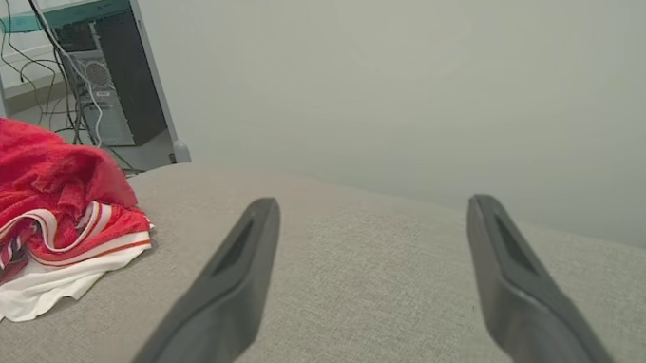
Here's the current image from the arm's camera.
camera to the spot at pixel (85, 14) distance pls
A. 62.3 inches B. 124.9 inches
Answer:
A
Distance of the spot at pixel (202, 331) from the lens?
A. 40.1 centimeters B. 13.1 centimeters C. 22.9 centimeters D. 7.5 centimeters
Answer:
D
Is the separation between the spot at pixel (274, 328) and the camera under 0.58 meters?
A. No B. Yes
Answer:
B
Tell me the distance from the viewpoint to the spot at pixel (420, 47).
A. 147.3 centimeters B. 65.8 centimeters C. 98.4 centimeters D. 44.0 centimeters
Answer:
B
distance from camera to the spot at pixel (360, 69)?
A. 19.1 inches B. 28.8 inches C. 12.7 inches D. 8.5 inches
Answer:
B
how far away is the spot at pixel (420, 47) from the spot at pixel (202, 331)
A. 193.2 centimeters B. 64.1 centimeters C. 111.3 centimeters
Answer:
B
